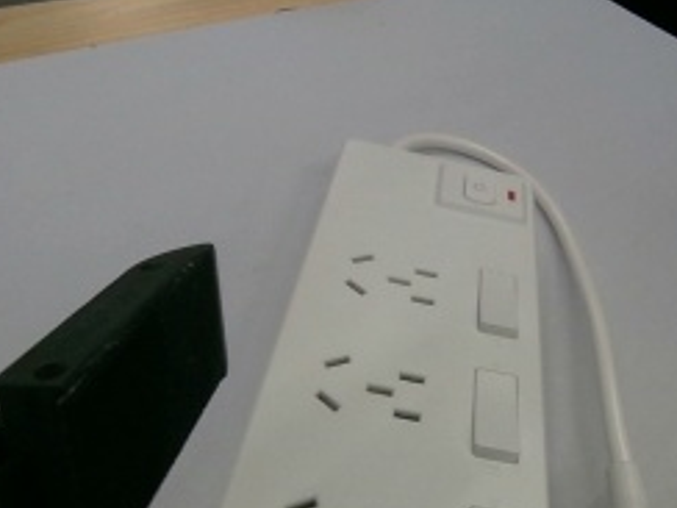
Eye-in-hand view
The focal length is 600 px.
- Depth to the surface at [20, 384], please.
- 6.6 centimeters
- Along the viewing direction, how far away is the strip @ [409, 387]?
- 18.1 centimeters
- is the surface at [373, 206] nearer to camera compared to the surface at [622, 229]
- Yes
- how far away is the surface at [434, 387] from the camera in this shot
- 18.2 centimeters
